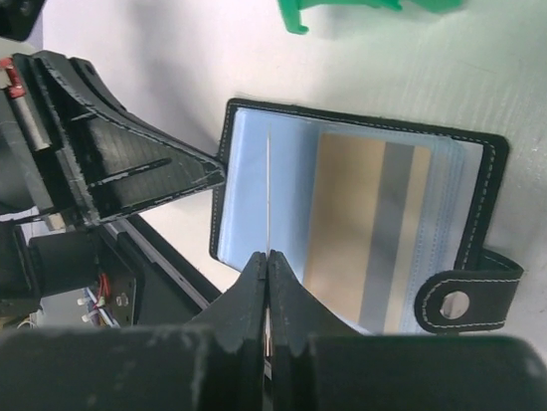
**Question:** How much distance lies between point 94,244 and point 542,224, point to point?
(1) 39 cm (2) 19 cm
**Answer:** 1

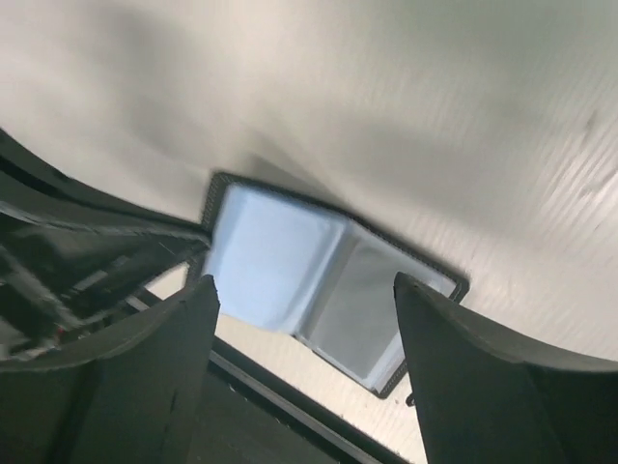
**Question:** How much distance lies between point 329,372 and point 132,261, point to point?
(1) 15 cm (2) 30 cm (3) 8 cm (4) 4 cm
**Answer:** 1

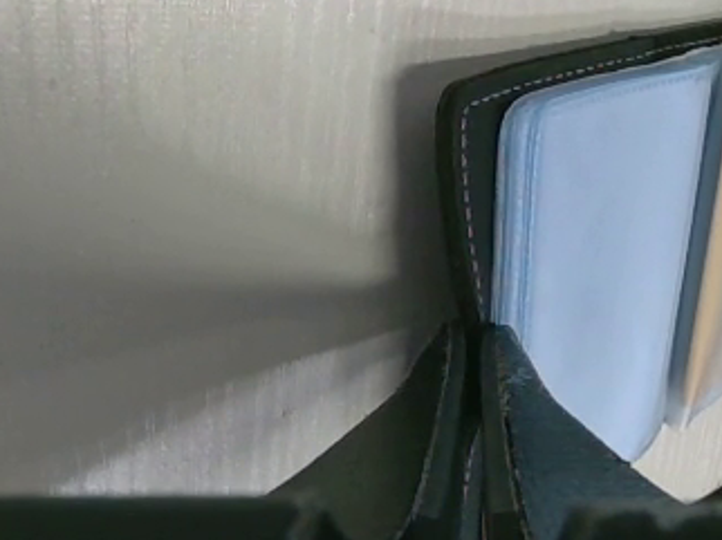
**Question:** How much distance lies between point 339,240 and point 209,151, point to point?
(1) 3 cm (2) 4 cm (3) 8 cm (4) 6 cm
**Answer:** 1

